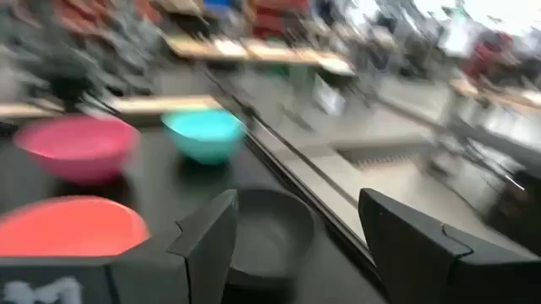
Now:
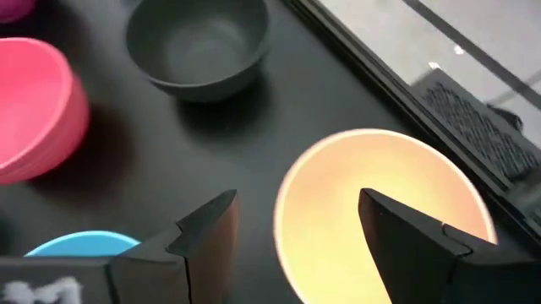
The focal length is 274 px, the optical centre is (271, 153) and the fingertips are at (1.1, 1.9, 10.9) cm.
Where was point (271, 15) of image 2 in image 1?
[316, 232]
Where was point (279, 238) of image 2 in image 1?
out of view
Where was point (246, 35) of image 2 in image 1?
[291, 238]
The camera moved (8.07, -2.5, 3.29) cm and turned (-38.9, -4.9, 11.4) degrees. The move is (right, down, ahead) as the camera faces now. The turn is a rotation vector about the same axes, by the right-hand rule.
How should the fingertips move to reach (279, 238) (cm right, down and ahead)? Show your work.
Match in image 1: out of view, so can't triangulate
Depth by eye ≈ 18.3 cm
Right of the camera = (x - centre x) × depth / focal length = (279 - 271) × 18.3 / 274 = 0.5 cm
Down from the camera = (y - centre y) × depth / focal length = (238 - 153) × 18.3 / 274 = 5.7 cm
From the fingertips = (right, down, depth) - fingertips = (0.5, 5.7, 18.3) - (1.1, 1.9, 10.9) = (-0.6, 3.8, 7.4) cm
Between the fingers? no
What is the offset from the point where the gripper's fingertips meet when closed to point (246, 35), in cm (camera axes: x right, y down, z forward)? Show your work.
Match in image 1: (291, 238)
Lens distortion: small
Corrected for the turn = (291, 238) rotated by (38.9, 4.9, -11.4) degrees = (314, 36)
Parallax in x = 314 - 246 = 68 px
Pixels from centre = 314 - 271 = 43 px
Depth = (focal length × move right - pixels from centre × move ahead) / parallax = (274 × 8.07 - 43 × 3.29) / 68 = (2211.18 - 141.47) / 68 = 2069.71 / 68 = 30.4 cm
Right of the camera = (x - centre x) × depth / focal length = (246 - 271) × 30.4 / 274 = -2.8 cm
Down from the camera = (y - centre y) × depth / focal length = (35 - 153) × 30.4 / 274 = -13.1 cm
From the fingertips = (right, down, depth) - fingertips = (-2.8, -13.1, 30.4) - (1.1, 1.9, 10.9) = (-3.9, -15.0, 19.5) cm
Between the fingers? no
